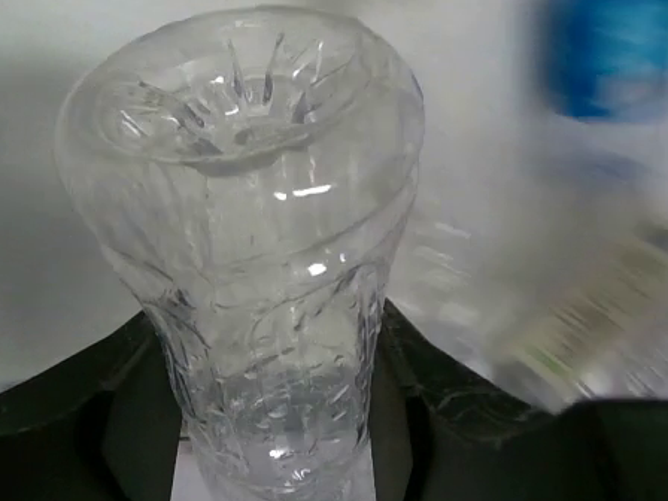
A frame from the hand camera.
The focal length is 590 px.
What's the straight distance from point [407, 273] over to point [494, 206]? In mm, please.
70
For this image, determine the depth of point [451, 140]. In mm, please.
326
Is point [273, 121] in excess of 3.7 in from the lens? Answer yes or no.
yes
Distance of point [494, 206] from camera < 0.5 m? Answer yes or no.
yes
